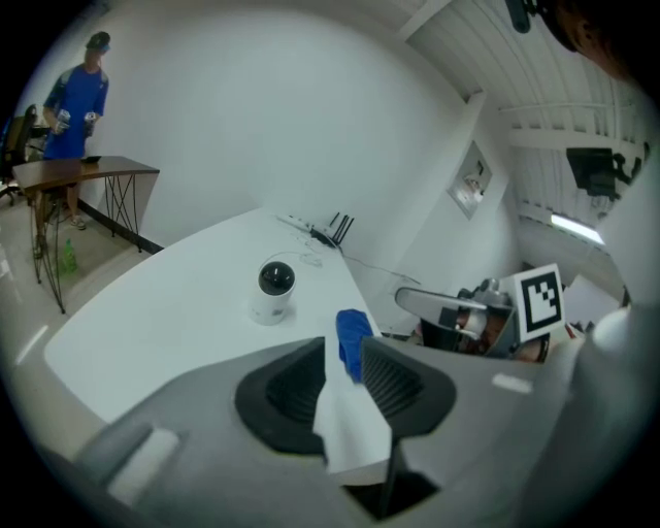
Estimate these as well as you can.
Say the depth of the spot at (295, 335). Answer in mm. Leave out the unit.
272
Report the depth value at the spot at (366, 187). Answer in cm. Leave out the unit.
107
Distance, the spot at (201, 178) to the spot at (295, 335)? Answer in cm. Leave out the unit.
124
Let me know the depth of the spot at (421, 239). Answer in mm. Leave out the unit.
1116
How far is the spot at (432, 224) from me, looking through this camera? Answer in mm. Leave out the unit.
1074
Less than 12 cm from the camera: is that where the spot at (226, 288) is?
no
